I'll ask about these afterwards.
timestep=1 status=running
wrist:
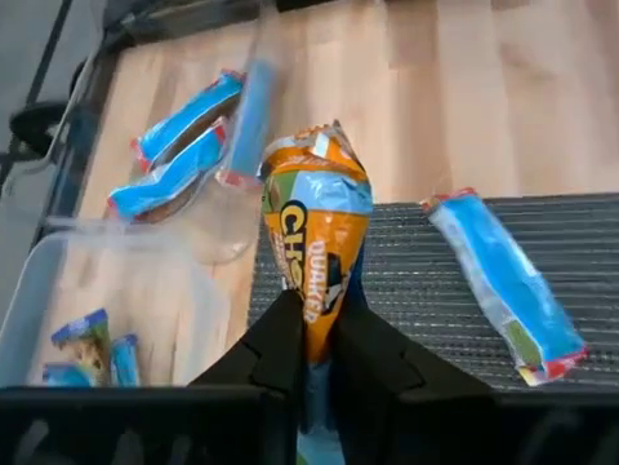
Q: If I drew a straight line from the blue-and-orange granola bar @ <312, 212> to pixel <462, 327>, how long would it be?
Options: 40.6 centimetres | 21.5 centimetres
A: 21.5 centimetres
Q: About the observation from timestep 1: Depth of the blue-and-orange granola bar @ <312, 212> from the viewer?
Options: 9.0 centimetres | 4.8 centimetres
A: 9.0 centimetres
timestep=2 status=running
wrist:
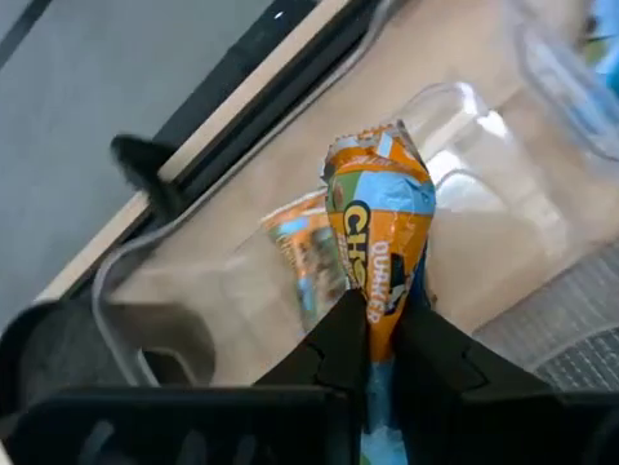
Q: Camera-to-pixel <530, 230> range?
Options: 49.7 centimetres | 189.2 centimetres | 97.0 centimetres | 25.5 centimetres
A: 25.5 centimetres
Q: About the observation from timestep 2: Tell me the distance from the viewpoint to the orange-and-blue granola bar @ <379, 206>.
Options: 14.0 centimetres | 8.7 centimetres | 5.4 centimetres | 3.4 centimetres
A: 8.7 centimetres
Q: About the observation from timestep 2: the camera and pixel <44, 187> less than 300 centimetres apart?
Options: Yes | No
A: Yes
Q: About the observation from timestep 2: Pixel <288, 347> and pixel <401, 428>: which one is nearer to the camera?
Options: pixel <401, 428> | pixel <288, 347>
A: pixel <401, 428>
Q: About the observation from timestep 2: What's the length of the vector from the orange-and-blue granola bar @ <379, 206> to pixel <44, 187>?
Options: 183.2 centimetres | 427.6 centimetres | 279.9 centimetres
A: 183.2 centimetres
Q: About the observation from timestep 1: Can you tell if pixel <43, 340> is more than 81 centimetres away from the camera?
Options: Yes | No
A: No
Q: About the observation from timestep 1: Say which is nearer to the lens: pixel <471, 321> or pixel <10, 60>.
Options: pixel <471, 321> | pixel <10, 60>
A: pixel <471, 321>
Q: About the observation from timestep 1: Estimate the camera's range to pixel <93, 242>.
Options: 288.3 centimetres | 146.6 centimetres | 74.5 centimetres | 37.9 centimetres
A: 37.9 centimetres
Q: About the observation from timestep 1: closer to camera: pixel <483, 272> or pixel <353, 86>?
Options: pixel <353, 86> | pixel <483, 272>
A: pixel <483, 272>
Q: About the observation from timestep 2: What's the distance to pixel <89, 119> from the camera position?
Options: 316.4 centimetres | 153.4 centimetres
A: 153.4 centimetres
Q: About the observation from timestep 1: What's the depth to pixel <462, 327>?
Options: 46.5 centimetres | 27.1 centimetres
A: 27.1 centimetres
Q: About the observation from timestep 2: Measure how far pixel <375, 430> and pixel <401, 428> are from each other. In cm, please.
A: 0.6 centimetres
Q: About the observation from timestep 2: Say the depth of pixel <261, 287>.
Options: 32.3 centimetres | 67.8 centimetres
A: 32.3 centimetres
